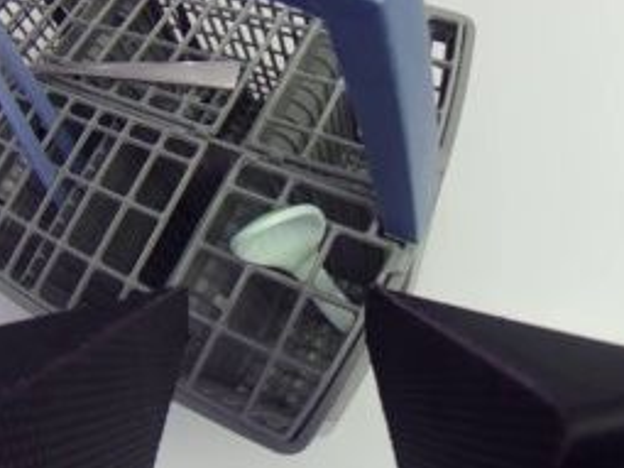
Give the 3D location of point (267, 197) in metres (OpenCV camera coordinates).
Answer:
(-0.013, -0.011, 0.162)

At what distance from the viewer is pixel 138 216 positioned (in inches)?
6.50

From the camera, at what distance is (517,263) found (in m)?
0.263

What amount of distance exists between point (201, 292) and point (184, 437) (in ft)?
0.433

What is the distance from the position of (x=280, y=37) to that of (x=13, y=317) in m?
0.223

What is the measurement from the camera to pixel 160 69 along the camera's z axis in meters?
0.174

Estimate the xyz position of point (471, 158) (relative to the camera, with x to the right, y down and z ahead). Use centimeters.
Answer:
(8.5, -3.9, 28.6)

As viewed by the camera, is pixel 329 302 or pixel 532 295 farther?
pixel 532 295

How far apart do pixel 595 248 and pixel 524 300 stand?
48 millimetres

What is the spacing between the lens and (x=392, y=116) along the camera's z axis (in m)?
0.097

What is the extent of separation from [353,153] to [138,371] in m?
0.095

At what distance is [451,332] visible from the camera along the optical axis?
0.086 meters

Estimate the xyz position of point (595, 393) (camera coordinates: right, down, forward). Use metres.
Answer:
(0.032, 0.019, 0.055)

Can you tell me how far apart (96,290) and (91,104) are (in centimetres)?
6.5

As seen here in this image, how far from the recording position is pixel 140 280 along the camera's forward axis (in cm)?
15.7

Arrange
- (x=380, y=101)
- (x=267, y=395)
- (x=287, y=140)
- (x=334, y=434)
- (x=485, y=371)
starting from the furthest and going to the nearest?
1. (x=334, y=434)
2. (x=287, y=140)
3. (x=267, y=395)
4. (x=380, y=101)
5. (x=485, y=371)

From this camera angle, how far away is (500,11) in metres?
0.317

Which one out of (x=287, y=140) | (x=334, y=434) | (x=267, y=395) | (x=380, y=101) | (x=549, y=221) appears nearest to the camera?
(x=380, y=101)

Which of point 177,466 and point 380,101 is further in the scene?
point 177,466

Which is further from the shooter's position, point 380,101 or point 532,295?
point 532,295

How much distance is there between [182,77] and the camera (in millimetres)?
173

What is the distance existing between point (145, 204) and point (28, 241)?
4.3 cm

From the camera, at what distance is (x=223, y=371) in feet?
0.483
